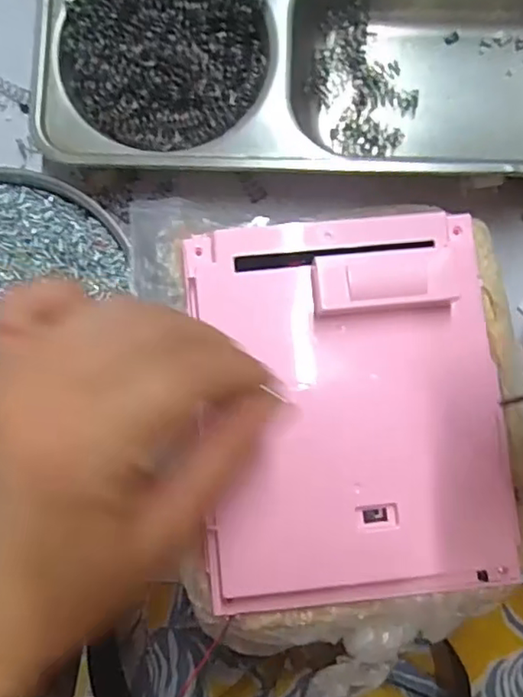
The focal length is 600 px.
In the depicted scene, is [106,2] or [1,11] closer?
[106,2]

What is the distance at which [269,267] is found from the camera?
25.3cm

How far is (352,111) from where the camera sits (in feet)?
1.000

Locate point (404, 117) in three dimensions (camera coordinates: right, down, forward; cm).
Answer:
(7.4, -11.9, 30.7)

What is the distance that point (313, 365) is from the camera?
24.6cm

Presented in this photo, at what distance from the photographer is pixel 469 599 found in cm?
25.6

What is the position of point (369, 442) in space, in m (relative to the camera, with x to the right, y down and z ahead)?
(0.044, 0.039, 0.243)

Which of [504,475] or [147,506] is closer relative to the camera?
[147,506]

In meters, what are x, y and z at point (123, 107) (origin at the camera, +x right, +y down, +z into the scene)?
(-0.064, -0.112, 0.279)

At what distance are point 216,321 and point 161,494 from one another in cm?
9.1

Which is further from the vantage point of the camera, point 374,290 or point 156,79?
point 156,79

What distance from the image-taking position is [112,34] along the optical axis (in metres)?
0.281

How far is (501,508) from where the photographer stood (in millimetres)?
248

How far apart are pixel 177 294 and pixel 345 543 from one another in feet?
0.426

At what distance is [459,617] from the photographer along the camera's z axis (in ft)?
0.846

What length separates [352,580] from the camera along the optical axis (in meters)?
0.242

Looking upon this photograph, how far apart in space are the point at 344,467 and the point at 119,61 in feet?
0.693

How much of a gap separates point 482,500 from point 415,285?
0.093 m

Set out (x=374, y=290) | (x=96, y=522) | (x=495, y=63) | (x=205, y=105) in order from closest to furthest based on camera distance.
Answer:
(x=96, y=522) → (x=374, y=290) → (x=205, y=105) → (x=495, y=63)

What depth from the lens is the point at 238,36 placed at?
284mm

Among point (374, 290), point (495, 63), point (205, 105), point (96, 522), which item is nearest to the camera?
point (96, 522)

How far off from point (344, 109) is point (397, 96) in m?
0.029

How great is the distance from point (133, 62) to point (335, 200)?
0.382ft
